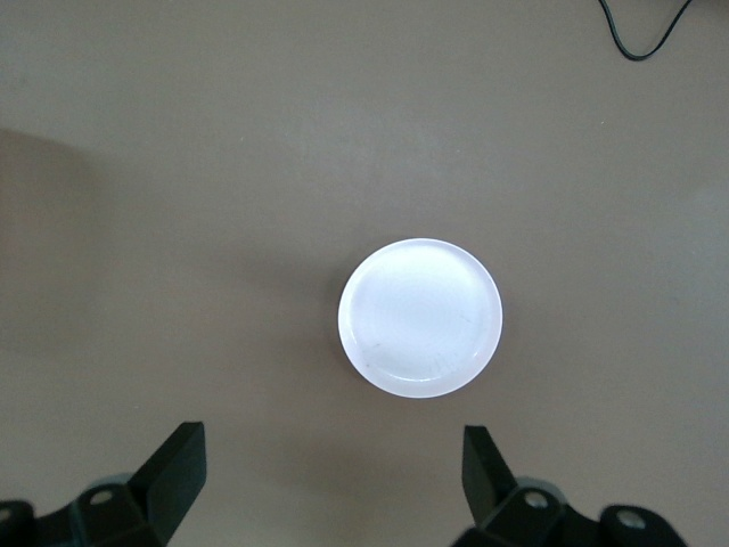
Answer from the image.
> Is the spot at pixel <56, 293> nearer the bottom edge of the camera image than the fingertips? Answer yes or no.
no
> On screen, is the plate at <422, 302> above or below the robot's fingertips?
above
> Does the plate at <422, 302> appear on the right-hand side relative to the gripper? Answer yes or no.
yes
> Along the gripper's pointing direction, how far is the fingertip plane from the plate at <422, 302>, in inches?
13.6
